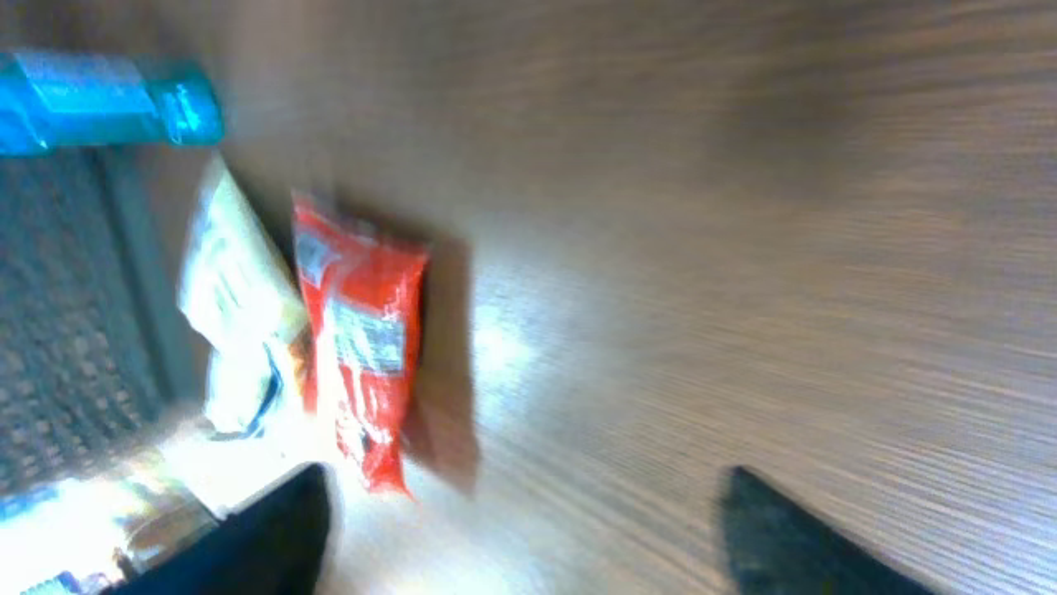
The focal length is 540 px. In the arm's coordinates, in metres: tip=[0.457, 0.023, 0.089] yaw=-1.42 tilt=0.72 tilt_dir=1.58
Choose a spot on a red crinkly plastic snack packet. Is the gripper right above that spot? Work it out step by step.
Red crinkly plastic snack packet: pixel (357, 356)
Spot straight below the gripper: (735, 331)
Offset right in the image: about -0.164 m
Offset up in the image: about -0.049 m
Image right, in the arm's axes = (cos(yaw), sin(yaw)) = (cos(-1.42), sin(-1.42)) = (0.150, -0.989)
Image up, in the arm's axes = (-sin(yaw), cos(yaw)) = (0.989, 0.150)
Move = offset right * image right + offset up * image up = -0.164 * (0.150, -0.989) + (-0.049) * (0.989, 0.150) = (-0.073, 0.155) m
Goal = tip + move = (0.457, 0.023) + (-0.073, 0.155) = (0.384, 0.178) m
Length of the move = sqrt((-0.073)^2 + 0.155^2) = 0.171 m
Lined up (within 0.02 m)? 0.171 >= 0.02, so no
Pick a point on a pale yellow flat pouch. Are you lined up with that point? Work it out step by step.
Pale yellow flat pouch: pixel (230, 314)
Spot straight below the gripper: (735, 331)
Offset right in the image: about -0.326 m
Offset up in the image: about -0.070 m (as if seen from straight overhead; perspective puts the point's pixel above the landing spot)
Image right, in the arm's axes = (cos(yaw), sin(yaw)) = (cos(-1.42), sin(-1.42)) = (0.150, -0.989)
Image up, in the arm's axes = (-sin(yaw), cos(yaw)) = (0.989, 0.150)
Move = offset right * image right + offset up * image up = -0.326 * (0.150, -0.989) + (-0.070) * (0.989, 0.150) = (-0.118, 0.312) m
Goal = tip + move = (0.457, 0.023) + (-0.118, 0.312) = (0.339, 0.335) m
Length of the move = sqrt((-0.118)^2 + 0.312^2) = 0.334 m
Lined up (within 0.02 m)? 0.334 >= 0.02, so no
